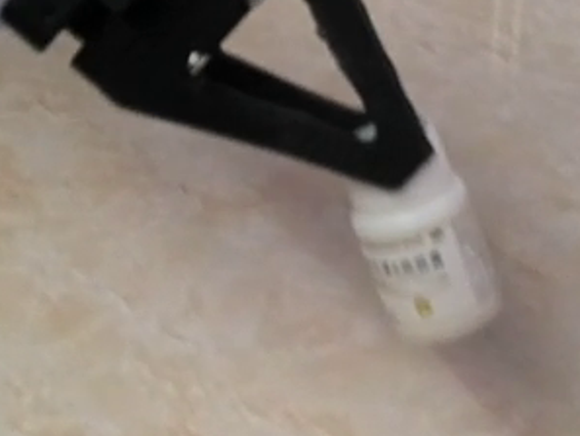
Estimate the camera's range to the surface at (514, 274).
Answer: Roughly 17.5 in.
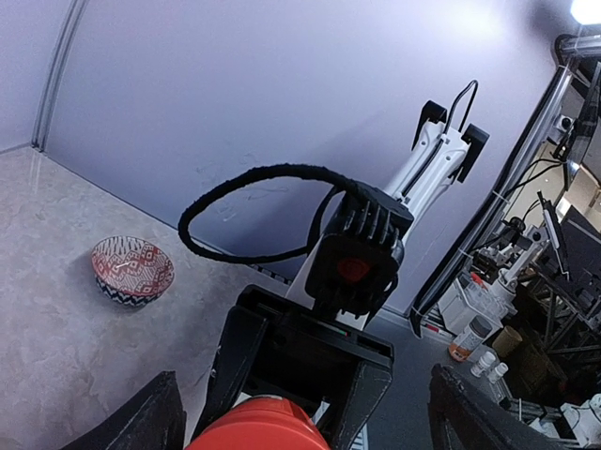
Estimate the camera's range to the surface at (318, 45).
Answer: Roughly 22.0 in.
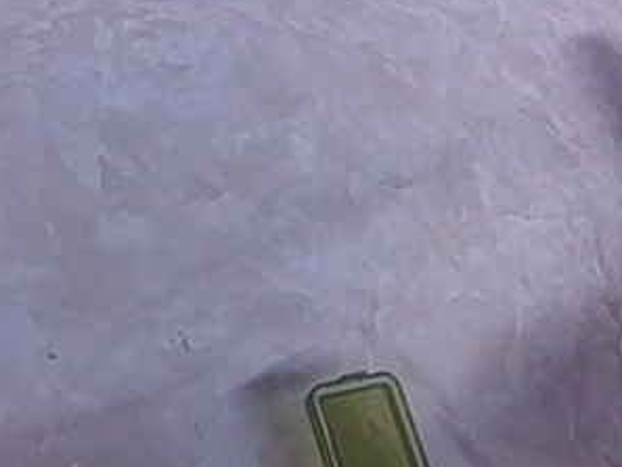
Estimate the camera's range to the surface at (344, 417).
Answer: Roughly 7.2 in.
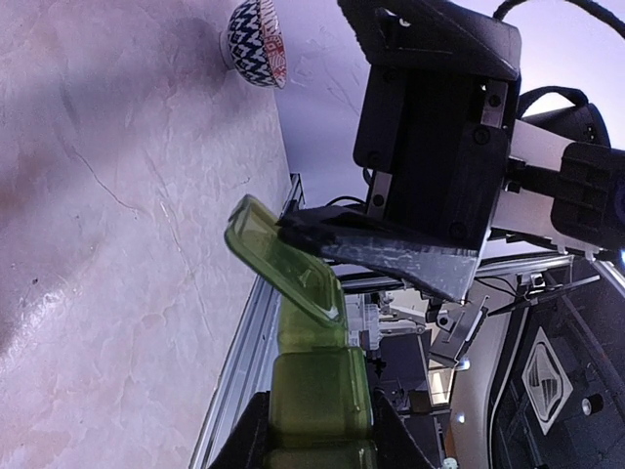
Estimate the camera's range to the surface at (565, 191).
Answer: Roughly 4.0 in.
